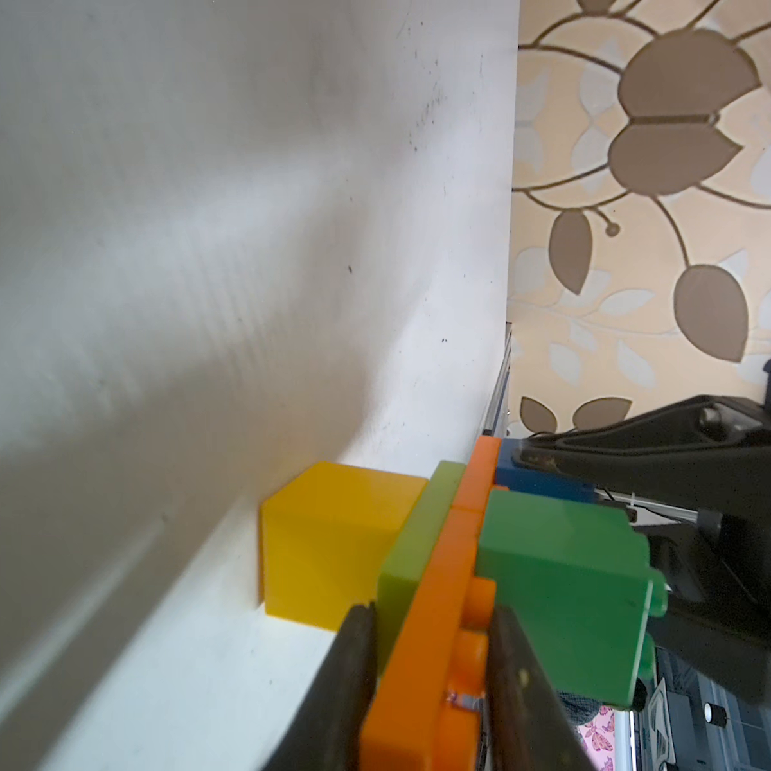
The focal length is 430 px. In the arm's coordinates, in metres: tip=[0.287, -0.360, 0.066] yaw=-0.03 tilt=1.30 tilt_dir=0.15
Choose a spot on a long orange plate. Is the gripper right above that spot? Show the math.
Long orange plate: at (435, 601)
Where the gripper would land: (235, 581)
Gap right in the picture ≈ -0.011 m (measured parallel to the ground, though from here the point appears right of the landing spot)
Gap up in the picture ≈ 0.017 m (measured parallel to the ground, though from here the point appears below the landing spot)
Picture right, in the arm's axes = (cos(yaw), sin(yaw)) = (cos(-0.03), sin(-0.03)) = (1.000, -0.030)
Picture up, in the arm's axes = (-sin(yaw), cos(yaw)) = (0.030, 1.000)
Move = gap right * picture right + gap up * picture up = -0.011 * (1.000, -0.030) + 0.017 * (0.030, 1.000) = (-0.010, 0.017) m
Target = tip + move = (0.287, -0.360) + (-0.010, 0.017) = (0.277, -0.343) m
Distance to move = sqrt((-0.010)^2 + 0.017^2) = 0.01972 m
Lined up (within 0.02 m)? 0.01972 < 0.02, so yes
